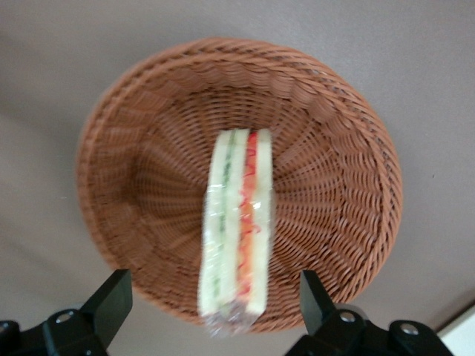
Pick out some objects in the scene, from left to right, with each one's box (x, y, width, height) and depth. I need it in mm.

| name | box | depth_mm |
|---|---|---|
| brown wicker basket | [77, 38, 325, 294] | 291 |
| wrapped sandwich | [198, 129, 74, 206] | 204 |

